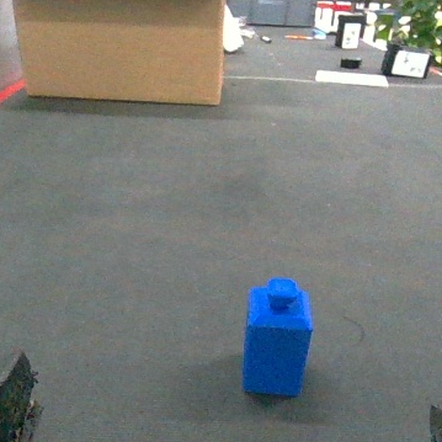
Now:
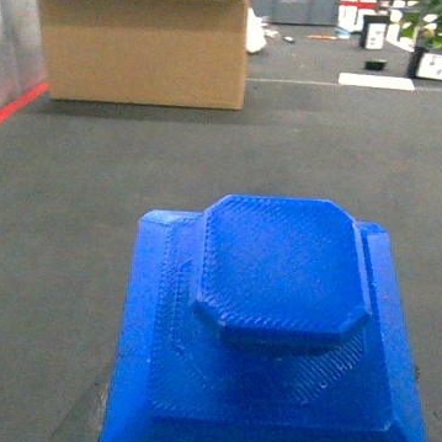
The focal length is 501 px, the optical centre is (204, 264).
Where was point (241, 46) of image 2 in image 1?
[218, 42]
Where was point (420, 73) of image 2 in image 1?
[394, 70]
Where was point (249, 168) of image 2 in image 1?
[226, 159]
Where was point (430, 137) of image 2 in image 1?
[404, 130]
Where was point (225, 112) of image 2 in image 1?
[203, 107]
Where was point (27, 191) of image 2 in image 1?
[3, 183]
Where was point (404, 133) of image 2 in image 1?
[379, 126]
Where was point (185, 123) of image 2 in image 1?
[163, 118]
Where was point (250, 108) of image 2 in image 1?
[227, 104]
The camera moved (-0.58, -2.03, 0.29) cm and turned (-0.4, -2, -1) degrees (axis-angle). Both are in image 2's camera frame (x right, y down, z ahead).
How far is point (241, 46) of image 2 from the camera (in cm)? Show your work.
Match in image 1: (218, 42)
Lens distortion: small
With the camera's turn undone = (218, 42) rotated by (0.4, 2, 1) degrees = (240, 38)
Disparity in y = 38 - 46 = -8 px, too small to triangulate
Estimated depth ≈ 108.5 cm
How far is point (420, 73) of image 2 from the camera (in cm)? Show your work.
Match in image 1: (394, 70)
Lens distortion: small
With the camera's turn undone = (394, 70) rotated by (0.4, 2, 1) degrees = (418, 67)
Disparity in y = 67 - 73 = -6 px, too small to triangulate
Estimated depth ≈ 156.6 cm
